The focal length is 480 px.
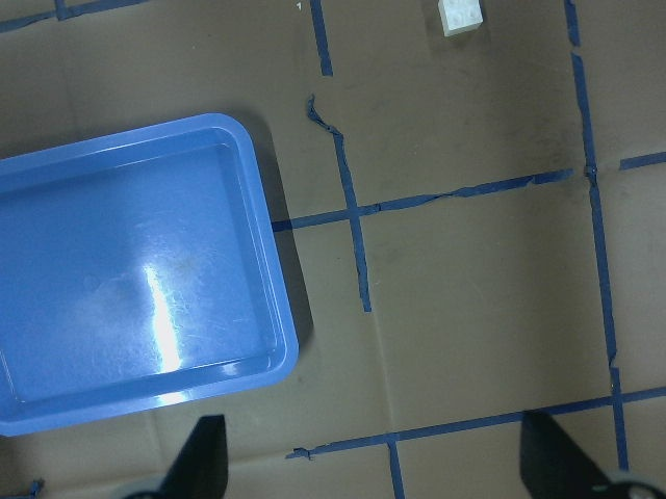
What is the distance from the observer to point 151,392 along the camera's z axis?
48.0cm

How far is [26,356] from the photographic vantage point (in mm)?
503

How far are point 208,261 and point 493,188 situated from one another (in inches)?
11.54

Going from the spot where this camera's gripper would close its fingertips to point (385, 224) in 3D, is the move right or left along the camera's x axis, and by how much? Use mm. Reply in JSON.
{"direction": "right", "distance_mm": 38}

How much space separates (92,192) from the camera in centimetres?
48.1

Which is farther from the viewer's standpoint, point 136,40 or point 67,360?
point 67,360

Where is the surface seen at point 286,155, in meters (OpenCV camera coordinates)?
(-0.048, -0.093, 0.476)

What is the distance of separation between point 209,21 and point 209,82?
5.7 centimetres

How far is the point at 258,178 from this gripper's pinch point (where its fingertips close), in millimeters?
326

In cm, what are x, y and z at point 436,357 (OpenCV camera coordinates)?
(10.4, 11.1, 49.8)

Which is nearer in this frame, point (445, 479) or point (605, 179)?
point (605, 179)

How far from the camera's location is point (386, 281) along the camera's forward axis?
489 mm

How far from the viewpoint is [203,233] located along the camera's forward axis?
0.485 m

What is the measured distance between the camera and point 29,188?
48.2 cm

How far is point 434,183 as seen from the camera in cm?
47.7

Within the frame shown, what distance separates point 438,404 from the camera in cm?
50.4

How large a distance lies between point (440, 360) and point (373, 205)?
17.4 cm

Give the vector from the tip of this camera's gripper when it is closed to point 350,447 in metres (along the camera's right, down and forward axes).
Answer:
(0.004, 0.152, 0.351)

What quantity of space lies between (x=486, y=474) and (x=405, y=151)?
0.350m

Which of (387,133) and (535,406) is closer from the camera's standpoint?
(387,133)

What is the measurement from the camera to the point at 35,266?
1.612 ft

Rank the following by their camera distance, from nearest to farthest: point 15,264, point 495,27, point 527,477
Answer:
point 527,477 → point 495,27 → point 15,264

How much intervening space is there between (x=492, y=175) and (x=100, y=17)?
40.9cm

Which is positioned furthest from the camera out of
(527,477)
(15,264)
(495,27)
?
(15,264)

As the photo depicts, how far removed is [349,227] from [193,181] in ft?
0.528

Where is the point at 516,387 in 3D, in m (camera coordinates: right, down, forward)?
(0.188, 0.143, 0.501)

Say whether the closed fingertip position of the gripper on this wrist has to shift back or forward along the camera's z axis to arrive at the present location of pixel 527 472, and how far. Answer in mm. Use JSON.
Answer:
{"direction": "back", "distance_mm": 20}
